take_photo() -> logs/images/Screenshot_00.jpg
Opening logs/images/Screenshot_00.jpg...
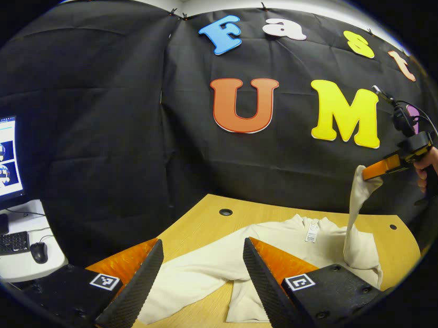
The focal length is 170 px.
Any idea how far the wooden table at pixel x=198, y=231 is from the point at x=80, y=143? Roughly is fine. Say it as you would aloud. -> Sixty-one centimetres
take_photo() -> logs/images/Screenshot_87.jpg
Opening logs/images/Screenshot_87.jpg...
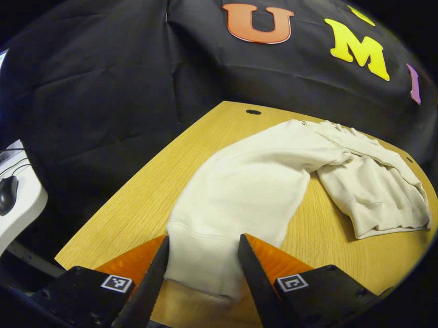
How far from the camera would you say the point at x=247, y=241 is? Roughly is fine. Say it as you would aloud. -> Twelve centimetres
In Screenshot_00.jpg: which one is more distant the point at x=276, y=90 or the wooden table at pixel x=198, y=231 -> The point at x=276, y=90
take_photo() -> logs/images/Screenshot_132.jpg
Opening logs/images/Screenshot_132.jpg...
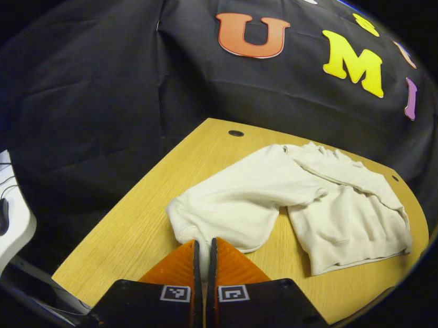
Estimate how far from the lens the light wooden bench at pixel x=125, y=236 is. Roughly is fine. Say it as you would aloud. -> Seventeen centimetres
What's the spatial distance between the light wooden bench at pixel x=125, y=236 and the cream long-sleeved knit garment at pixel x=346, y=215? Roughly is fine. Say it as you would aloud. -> Thirty-three centimetres
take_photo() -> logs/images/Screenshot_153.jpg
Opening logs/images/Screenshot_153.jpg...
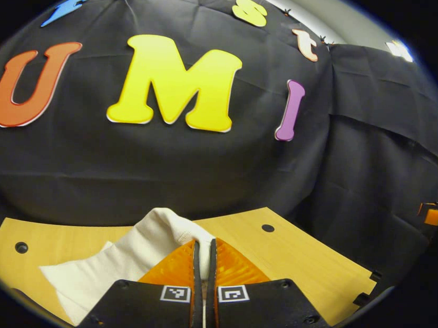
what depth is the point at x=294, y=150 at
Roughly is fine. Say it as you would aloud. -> Seventy centimetres
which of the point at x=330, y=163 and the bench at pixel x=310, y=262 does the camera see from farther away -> The point at x=330, y=163
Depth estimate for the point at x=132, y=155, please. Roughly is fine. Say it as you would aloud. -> Thirty-nine centimetres
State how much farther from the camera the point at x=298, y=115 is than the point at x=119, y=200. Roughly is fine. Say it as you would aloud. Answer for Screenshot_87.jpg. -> Thirty-eight centimetres
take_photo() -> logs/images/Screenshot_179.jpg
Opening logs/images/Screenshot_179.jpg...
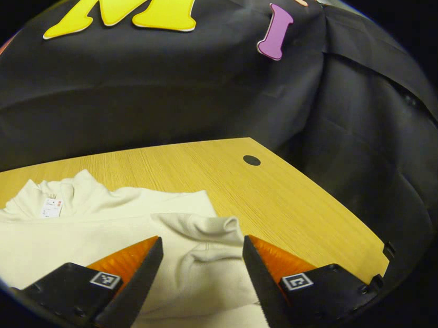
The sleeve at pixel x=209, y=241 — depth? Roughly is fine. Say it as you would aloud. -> Twenty centimetres
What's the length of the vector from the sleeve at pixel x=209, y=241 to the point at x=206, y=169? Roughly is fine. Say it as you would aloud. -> Nineteen centimetres
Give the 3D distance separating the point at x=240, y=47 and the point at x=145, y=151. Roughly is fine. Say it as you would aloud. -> Forty-two centimetres
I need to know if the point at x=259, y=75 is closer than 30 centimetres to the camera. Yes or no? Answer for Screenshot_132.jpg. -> No
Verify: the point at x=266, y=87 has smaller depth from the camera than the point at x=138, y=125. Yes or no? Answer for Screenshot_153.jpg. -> No
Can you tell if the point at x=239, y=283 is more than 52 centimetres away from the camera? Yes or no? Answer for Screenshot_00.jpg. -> No
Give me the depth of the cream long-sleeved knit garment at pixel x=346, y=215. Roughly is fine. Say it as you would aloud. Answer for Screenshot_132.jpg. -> Twenty centimetres
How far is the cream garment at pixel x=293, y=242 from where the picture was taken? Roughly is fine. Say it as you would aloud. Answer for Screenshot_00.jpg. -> Thirty-nine centimetres
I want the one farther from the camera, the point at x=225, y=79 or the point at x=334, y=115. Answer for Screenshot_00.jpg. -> The point at x=225, y=79
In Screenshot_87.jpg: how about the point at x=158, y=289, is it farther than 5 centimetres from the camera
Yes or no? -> Yes
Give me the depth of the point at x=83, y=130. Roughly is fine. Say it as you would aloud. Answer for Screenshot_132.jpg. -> Forty-four centimetres
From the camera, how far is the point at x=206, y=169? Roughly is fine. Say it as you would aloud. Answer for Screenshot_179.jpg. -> Thirty-six centimetres
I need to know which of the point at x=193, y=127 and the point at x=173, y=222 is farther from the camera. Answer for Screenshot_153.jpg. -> The point at x=193, y=127
